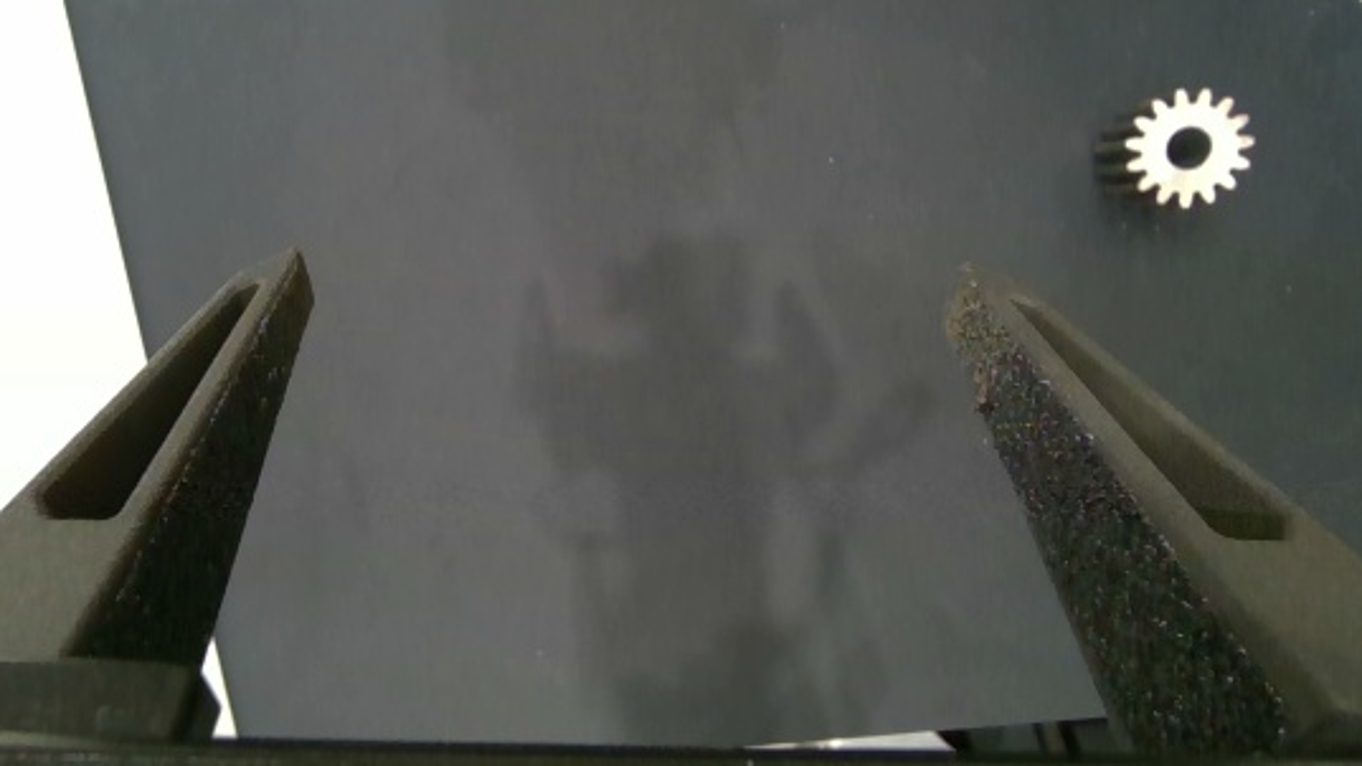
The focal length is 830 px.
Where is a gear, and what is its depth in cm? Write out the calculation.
Pixel: (1173, 153)
Edge pixels: (1174, 92), (1174, 199)
Apparent size = 199 - 92 = 107 px
Actual size: about 3.9 cm
Distance from the camera = focal length * actual size / apparent size = 830 * 3.9 / 107 = 30.3 cm
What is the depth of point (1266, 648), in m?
0.068
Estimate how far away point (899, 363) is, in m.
0.341
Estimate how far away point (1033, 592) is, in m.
0.344
